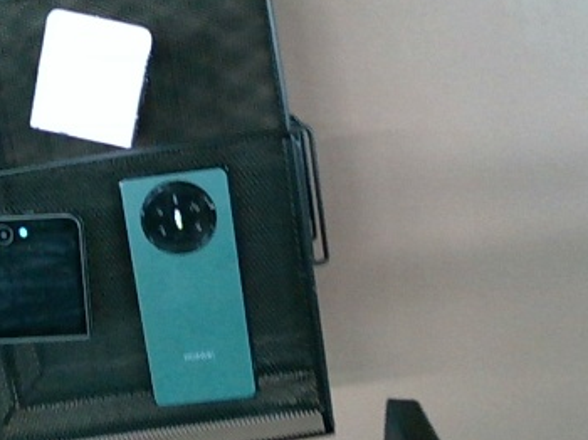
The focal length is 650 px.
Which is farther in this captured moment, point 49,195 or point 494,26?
point 494,26

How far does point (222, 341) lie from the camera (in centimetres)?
42.5

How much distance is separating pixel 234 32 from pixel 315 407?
0.293 metres

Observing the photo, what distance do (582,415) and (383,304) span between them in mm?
206

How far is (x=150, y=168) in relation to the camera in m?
0.412

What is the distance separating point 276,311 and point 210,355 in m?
0.138

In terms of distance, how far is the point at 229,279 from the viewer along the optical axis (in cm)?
41.5

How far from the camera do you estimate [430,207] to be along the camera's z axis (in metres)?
0.558

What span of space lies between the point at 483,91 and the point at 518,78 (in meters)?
0.030

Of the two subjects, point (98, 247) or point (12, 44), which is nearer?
point (98, 247)

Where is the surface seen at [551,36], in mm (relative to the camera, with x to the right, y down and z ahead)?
(208, -150, 535)

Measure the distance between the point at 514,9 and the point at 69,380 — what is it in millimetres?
480

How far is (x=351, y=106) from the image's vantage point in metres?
0.536

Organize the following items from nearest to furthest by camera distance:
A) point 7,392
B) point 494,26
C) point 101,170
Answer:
point 101,170 → point 7,392 → point 494,26

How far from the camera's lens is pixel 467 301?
57.7 centimetres

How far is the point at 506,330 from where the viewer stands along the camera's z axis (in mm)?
584

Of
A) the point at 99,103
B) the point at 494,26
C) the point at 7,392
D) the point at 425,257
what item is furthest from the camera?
the point at 425,257

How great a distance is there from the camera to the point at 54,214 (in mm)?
399

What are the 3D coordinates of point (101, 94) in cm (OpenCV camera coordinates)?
(-13.3, -8.7, 43.7)

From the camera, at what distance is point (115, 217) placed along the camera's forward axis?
0.417 m

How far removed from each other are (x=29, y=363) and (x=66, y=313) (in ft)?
0.529

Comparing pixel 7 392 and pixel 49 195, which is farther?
pixel 7 392

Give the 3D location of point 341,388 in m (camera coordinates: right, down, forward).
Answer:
(0.041, 0.148, 0.586)
